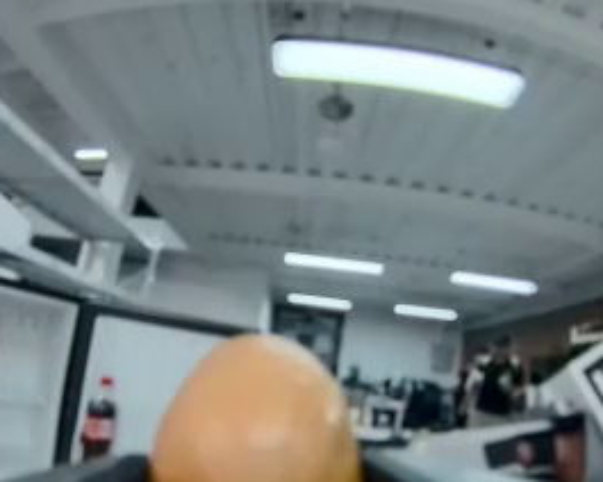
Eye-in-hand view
(1) Let me know how far beyond the spot at (510, 455) the spot at (142, 321) sits along the viewing direction. A rough figure will do. Spell it out.
Solution: Forty-nine centimetres.
(2) which of the spot at (42, 462) and the spot at (442, 405) does the camera see from farther away
Solution: The spot at (442, 405).
(3) What's the depth of the spot at (135, 103) in this frame? A rough figure will do. Spell it out.
Solution: Two hundred thirty-eight centimetres.
